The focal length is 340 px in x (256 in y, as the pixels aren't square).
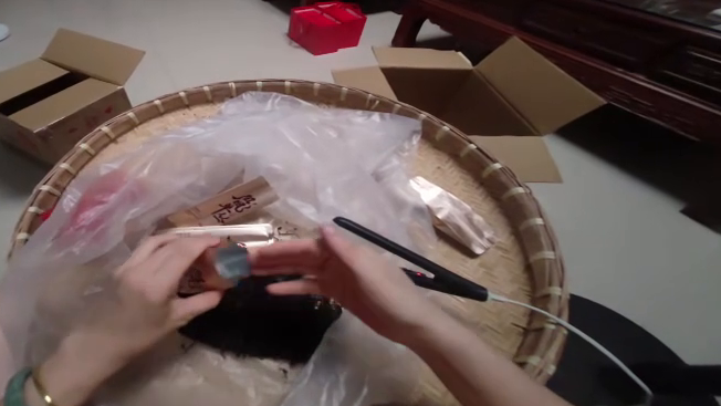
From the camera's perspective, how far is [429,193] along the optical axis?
582mm

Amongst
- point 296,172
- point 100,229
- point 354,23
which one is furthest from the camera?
point 354,23

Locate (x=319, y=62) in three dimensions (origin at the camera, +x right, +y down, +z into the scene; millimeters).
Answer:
(-147, -830, 1472)

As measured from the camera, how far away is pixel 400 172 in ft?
1.831

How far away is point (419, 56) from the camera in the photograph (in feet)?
3.623

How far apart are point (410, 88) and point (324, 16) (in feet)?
2.850

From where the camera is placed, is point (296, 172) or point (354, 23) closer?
point (296, 172)

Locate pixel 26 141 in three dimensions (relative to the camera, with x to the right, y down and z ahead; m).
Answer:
(-0.850, -0.177, 0.673)

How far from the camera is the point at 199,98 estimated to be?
0.598m

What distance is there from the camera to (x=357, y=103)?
2.204ft

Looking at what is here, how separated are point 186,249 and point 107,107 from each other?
0.774 meters

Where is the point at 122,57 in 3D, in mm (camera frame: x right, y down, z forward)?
(-642, -521, 740)

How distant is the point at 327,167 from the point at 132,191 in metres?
0.264

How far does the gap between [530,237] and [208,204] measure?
41.0cm

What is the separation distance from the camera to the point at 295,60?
4.846 feet

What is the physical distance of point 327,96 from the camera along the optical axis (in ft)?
2.199

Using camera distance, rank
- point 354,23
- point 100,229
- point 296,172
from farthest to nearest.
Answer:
point 354,23 > point 296,172 > point 100,229

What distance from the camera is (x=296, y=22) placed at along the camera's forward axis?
4.897 feet

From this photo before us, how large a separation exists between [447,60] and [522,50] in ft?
0.655

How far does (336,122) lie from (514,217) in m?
0.313

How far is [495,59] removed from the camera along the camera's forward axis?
1.064m
